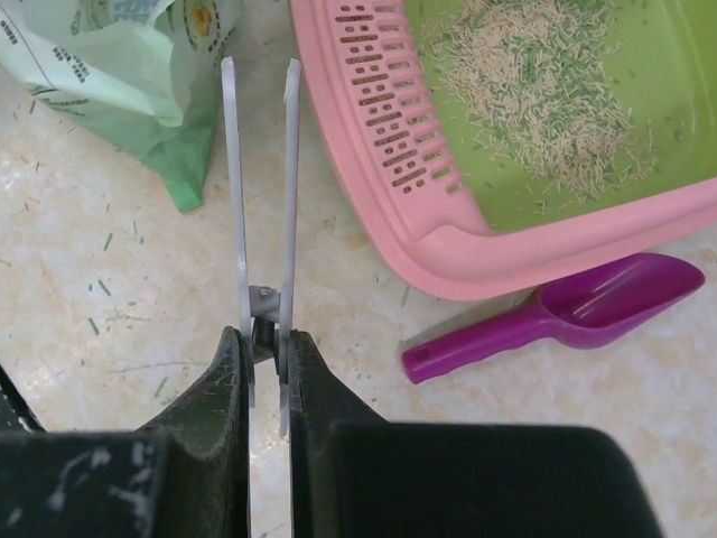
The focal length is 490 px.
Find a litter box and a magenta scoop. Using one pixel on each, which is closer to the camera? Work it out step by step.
Litter box: pixel (471, 247), depth: about 28.6 cm
Magenta scoop: pixel (583, 308), depth: about 37.0 cm
Comparison: 28.6 < 37.0
Answer: litter box
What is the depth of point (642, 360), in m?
0.404
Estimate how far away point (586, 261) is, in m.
0.306
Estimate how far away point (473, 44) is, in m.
0.396
